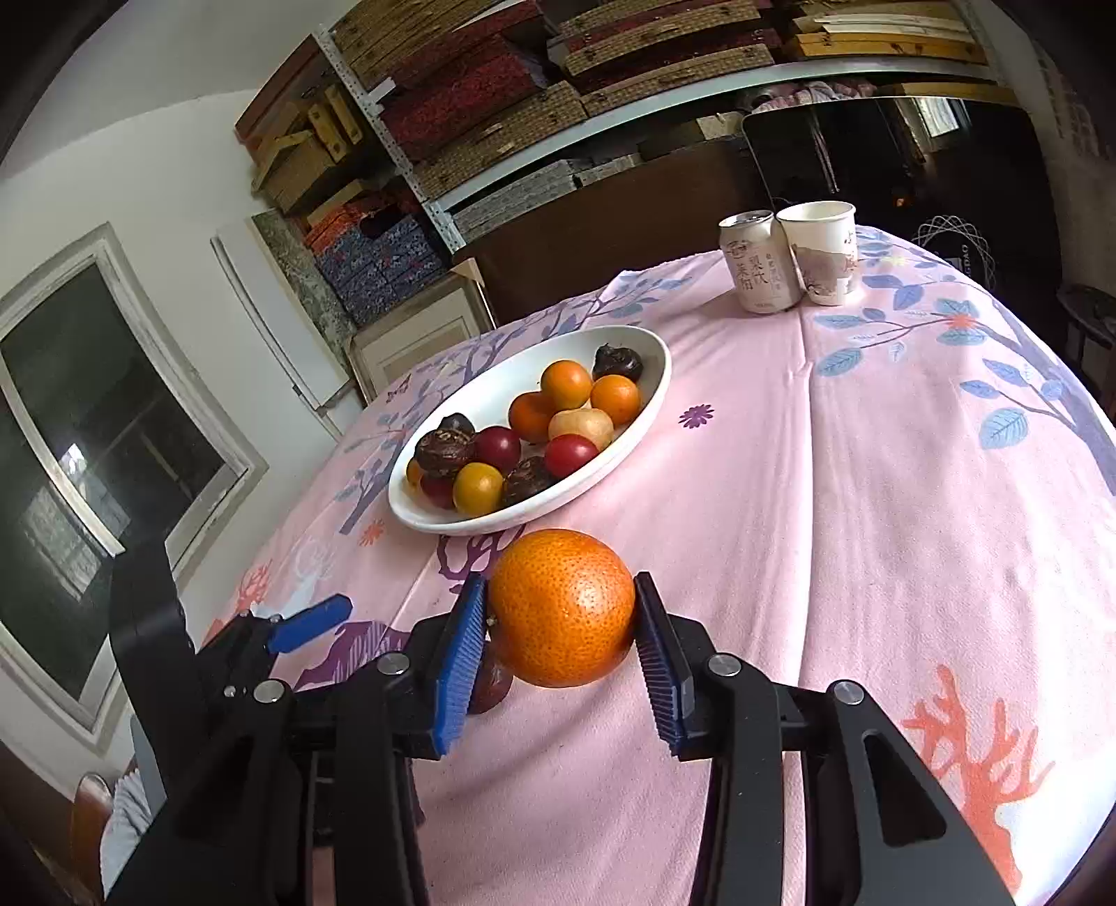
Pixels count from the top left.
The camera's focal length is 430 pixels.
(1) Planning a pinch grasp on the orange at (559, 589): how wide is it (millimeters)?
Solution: Approximately 38 mm.
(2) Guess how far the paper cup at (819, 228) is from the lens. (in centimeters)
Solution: Approximately 25.6 cm.
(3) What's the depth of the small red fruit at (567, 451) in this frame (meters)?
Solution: Approximately 0.251 m.
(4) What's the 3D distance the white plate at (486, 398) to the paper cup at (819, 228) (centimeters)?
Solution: Approximately 36.2 cm.
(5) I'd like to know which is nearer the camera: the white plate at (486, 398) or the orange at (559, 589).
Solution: The orange.
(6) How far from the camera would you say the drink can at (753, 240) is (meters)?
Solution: Approximately 0.304 m.
